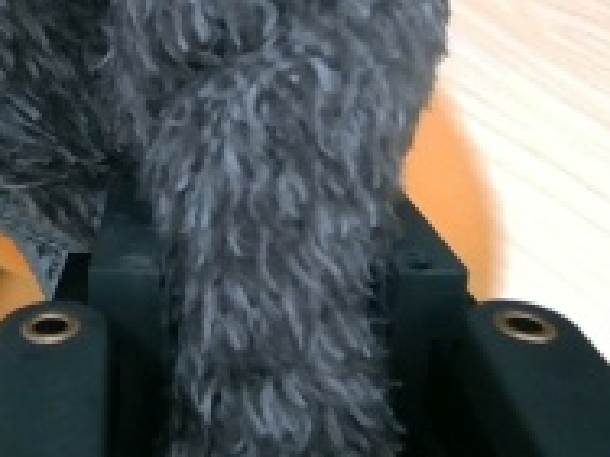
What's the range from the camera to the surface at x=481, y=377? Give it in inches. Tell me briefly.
3 inches or so.
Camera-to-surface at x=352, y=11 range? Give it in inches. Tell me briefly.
Roughly 3 inches from the viewpoint.
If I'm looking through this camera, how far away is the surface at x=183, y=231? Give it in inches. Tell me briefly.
The surface at x=183, y=231 sits about 3 inches away.
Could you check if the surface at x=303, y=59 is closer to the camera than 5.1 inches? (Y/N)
Y
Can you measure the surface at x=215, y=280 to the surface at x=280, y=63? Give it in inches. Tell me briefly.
Approximately 1 inch.
